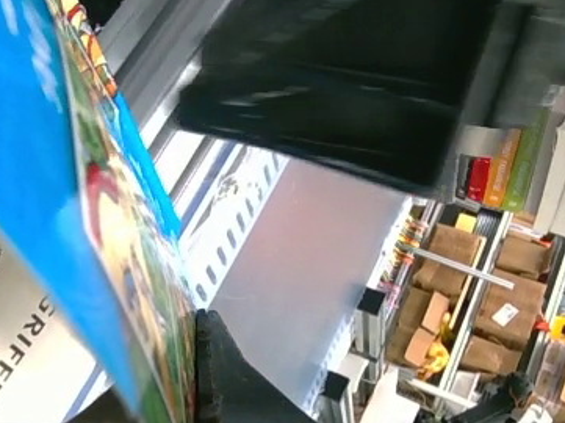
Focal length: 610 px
camera to point <273, 41> distance pls
Report lengths in cm. -> 16.5 cm
Quick one: how much further out is point <556, 140> than point <334, 213>, in cm? -> 13.4 cm
i need the depth for point <448, 99>
Report lengths in cm. -> 16.7 cm
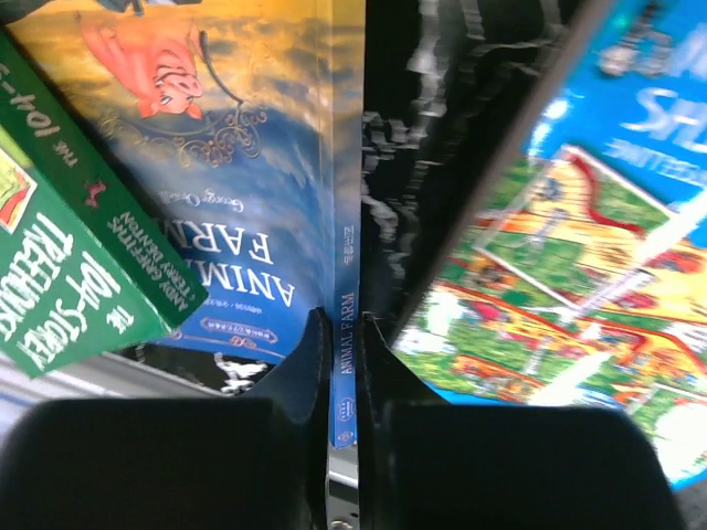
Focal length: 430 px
camera to point <56, 73> distance pls
Report lengths in cm. -> 12.8 cm
Quick one: how much further out is point <96, 177> than point <635, 42>, in cm? -> 5.3 cm
i need the depth for point <435, 172>
Report lengths in cm. -> 14.2 cm
